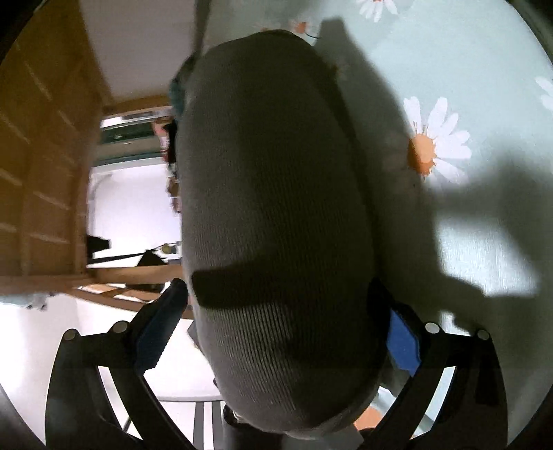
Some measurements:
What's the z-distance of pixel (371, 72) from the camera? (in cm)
approximately 8.6 cm
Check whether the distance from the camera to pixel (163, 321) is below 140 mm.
yes
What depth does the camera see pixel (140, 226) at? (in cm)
approximately 205.5 cm
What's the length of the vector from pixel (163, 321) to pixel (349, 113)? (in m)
approximately 0.156 m
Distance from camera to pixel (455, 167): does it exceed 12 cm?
no
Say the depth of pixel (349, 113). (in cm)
approximately 11.6 cm
